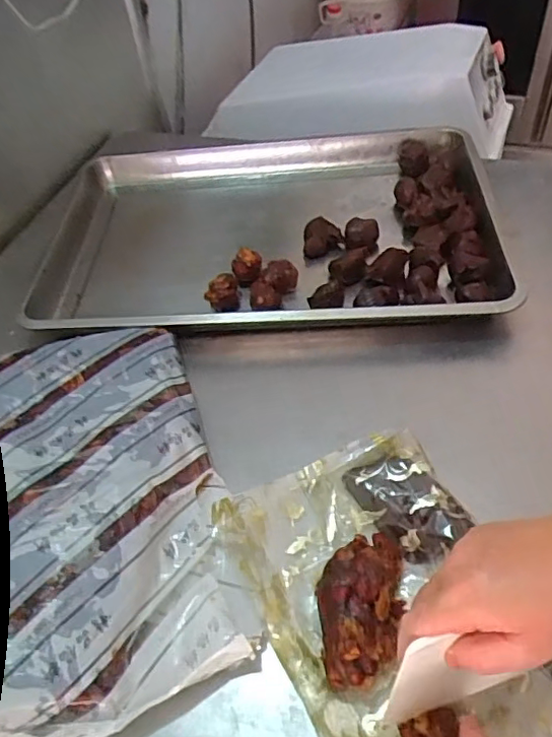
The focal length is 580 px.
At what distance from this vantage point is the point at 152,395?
58.1cm

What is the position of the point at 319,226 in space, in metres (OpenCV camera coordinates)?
(0.058, -0.189, 0.776)

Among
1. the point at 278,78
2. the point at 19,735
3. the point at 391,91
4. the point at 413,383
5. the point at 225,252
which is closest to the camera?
the point at 19,735

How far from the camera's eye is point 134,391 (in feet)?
1.92

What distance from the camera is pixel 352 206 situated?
85.1 centimetres

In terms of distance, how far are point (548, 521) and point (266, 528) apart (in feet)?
0.80

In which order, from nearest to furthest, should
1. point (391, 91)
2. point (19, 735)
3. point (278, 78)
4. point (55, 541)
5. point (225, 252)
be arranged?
point (19, 735) → point (55, 541) → point (225, 252) → point (391, 91) → point (278, 78)

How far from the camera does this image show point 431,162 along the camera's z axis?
84.4 cm

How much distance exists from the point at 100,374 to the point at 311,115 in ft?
2.34

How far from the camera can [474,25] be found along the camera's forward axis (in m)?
1.06

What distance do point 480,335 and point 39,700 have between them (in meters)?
0.55

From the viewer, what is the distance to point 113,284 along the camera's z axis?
2.582ft

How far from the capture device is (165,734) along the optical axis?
1.420 ft

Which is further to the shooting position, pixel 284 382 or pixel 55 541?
pixel 284 382

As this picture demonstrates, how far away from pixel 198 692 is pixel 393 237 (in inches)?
23.21

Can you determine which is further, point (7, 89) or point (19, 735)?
point (7, 89)

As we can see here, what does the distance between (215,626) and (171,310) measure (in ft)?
1.29

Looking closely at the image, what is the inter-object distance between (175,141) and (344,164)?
32.9 cm

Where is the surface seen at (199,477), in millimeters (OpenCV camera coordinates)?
(-72, 103, 546)

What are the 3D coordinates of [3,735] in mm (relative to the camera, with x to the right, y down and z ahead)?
(-198, 266, 422)

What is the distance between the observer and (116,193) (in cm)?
93.3

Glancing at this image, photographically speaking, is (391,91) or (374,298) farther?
(391,91)

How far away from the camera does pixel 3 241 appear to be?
0.88m
